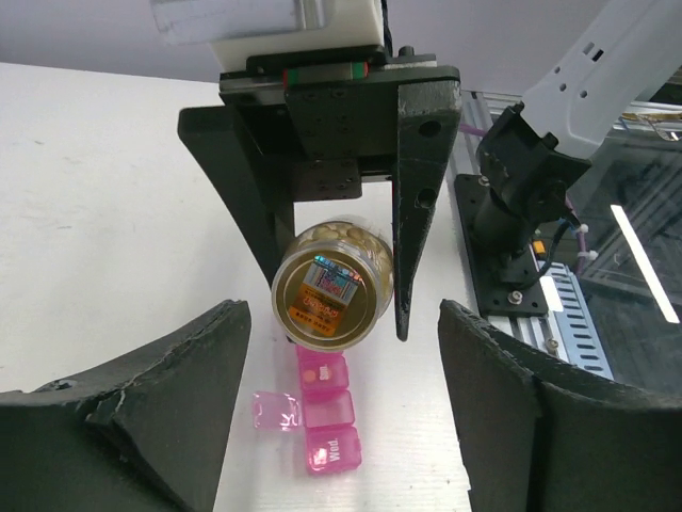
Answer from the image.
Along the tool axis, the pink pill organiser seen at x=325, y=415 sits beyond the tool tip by 3.0 cm.
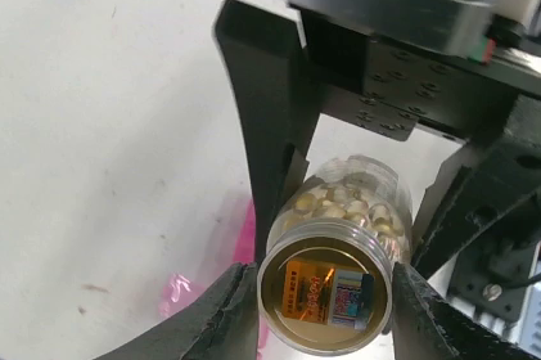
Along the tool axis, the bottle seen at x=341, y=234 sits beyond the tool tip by 0.6 cm.
